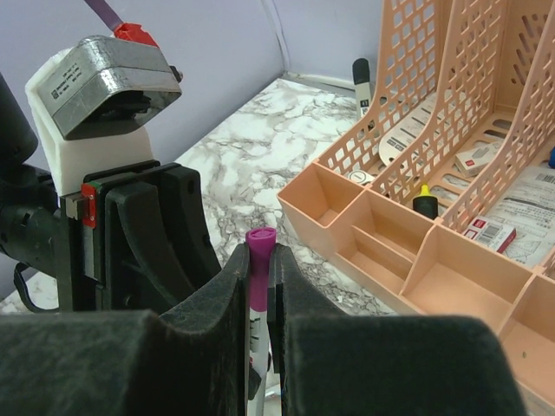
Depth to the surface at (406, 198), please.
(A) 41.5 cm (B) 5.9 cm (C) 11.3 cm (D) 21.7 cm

A

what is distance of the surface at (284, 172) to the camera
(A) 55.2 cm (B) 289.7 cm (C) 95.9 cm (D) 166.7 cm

A

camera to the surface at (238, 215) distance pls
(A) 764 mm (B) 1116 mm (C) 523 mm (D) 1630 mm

C

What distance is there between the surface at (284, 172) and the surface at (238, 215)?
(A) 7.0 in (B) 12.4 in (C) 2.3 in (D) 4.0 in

D

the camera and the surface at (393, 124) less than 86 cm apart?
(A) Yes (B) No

A

